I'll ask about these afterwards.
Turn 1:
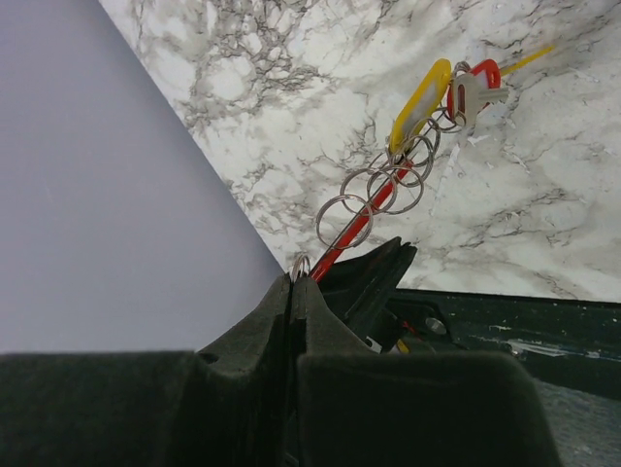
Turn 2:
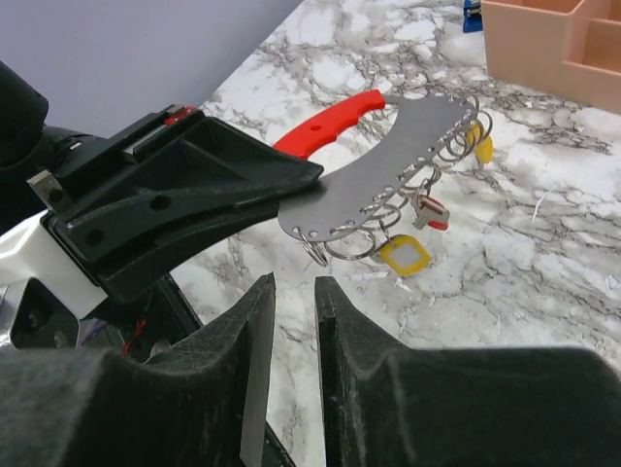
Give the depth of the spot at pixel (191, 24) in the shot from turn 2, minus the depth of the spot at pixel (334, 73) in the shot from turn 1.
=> 24.2 centimeters
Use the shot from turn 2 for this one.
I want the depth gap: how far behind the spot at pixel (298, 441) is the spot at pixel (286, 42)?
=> about 30.0 centimeters
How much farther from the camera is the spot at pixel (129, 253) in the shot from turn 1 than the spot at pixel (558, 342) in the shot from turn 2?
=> 37.0 centimeters
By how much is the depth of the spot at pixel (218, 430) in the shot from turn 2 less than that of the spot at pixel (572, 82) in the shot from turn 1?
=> 18.7 centimeters
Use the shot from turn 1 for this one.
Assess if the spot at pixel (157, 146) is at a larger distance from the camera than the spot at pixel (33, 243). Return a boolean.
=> true
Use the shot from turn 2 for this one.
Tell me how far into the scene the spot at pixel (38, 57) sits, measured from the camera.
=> about 52.3 centimeters
